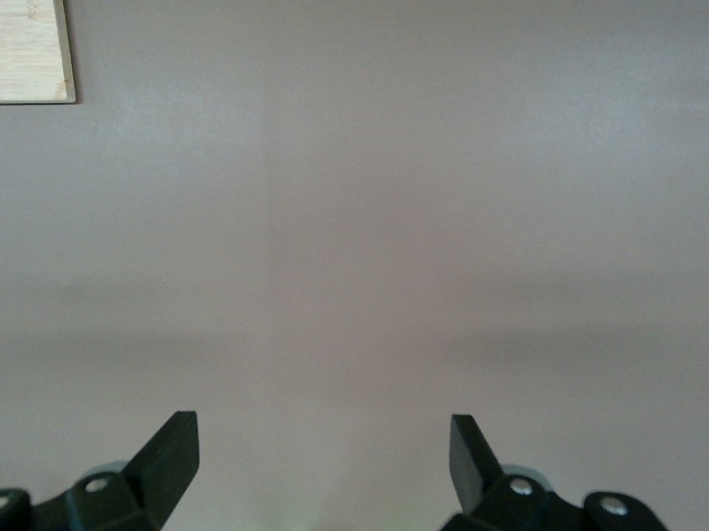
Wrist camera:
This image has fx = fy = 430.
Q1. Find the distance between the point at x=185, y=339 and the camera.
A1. About 57.9 cm from the camera.

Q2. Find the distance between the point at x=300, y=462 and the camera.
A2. About 61.5 cm from the camera.

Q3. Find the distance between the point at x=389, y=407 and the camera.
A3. About 59.4 cm from the camera.

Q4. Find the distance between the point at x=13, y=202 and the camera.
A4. About 54.5 cm from the camera.

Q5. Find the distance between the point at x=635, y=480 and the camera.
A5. About 61.1 cm from the camera.

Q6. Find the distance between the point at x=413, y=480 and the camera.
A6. About 61.7 cm from the camera.

